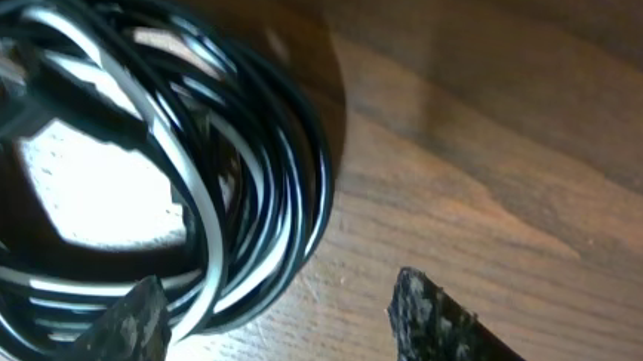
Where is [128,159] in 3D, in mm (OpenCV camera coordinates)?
(-50, -6, 120)

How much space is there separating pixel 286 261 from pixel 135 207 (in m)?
0.045

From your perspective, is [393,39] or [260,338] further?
[260,338]

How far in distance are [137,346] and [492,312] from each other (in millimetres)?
110

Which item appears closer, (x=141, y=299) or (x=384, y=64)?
(x=141, y=299)

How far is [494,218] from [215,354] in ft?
0.303

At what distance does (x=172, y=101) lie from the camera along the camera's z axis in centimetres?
8.6

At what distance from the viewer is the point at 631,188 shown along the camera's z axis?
0.133 m

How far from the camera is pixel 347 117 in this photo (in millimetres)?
120

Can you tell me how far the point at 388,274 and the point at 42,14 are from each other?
0.108 m

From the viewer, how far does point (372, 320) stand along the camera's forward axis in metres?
0.149

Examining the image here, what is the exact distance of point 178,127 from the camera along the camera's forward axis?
8.6 cm

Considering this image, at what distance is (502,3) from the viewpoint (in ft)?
0.361

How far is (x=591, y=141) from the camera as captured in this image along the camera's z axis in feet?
0.416

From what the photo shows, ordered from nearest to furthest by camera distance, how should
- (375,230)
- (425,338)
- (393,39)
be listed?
(425,338) < (393,39) < (375,230)

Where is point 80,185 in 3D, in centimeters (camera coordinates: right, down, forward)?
(-6.4, 0.2, 12.3)

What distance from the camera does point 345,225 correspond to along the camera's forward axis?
133mm

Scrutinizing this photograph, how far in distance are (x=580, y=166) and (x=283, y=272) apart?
3.15 inches

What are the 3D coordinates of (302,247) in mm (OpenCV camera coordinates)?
(-5, 15, 112)

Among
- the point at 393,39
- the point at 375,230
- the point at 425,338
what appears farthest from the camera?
the point at 375,230

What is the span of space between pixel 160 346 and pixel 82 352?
0.026 m

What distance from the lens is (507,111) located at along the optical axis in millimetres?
122

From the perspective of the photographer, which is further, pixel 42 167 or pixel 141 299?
pixel 42 167
